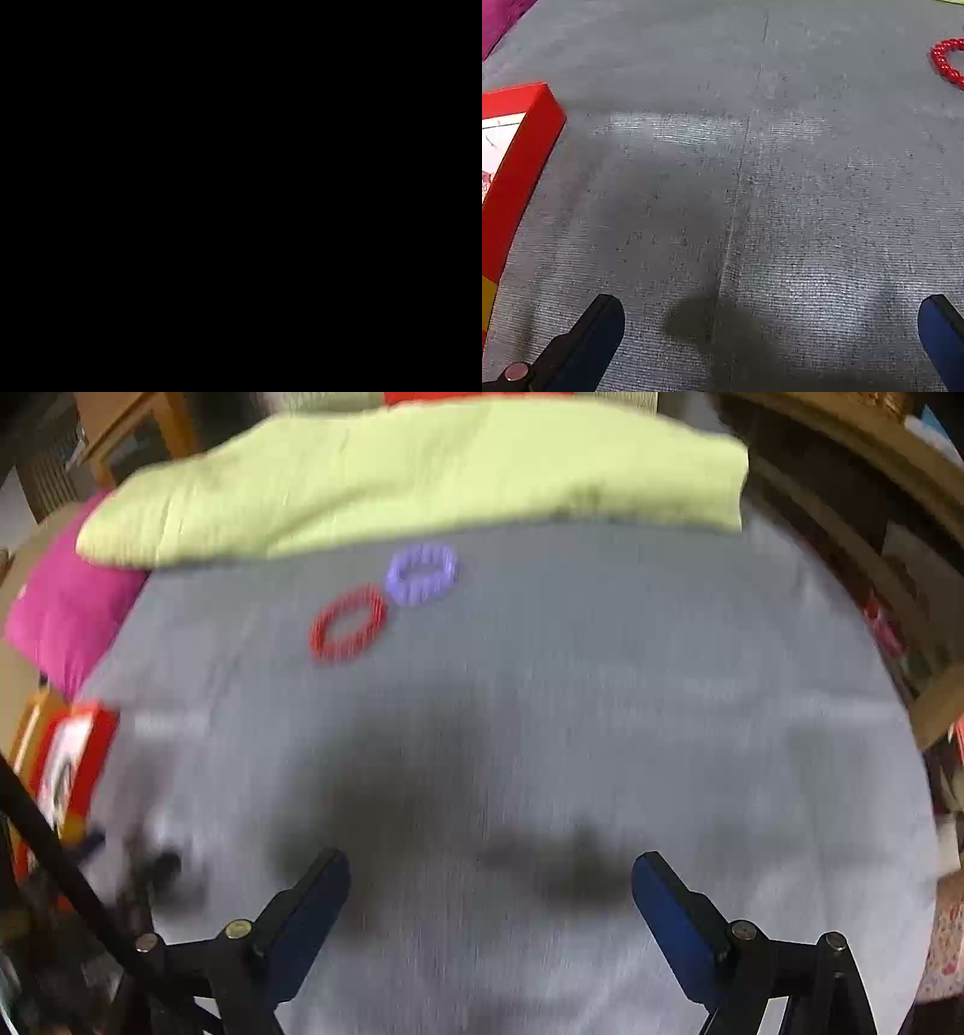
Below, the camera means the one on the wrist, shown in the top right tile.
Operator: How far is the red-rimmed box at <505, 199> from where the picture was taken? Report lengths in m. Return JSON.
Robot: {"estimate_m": 0.152}
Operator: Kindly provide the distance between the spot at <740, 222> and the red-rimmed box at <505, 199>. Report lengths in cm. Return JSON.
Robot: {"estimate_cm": 12.0}
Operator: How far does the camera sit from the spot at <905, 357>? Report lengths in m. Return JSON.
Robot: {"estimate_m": 0.106}
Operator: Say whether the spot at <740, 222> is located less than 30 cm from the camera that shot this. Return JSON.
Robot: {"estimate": true}
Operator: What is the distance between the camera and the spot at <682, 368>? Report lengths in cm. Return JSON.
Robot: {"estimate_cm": 11.8}
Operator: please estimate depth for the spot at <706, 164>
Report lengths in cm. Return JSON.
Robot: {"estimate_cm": 17.2}
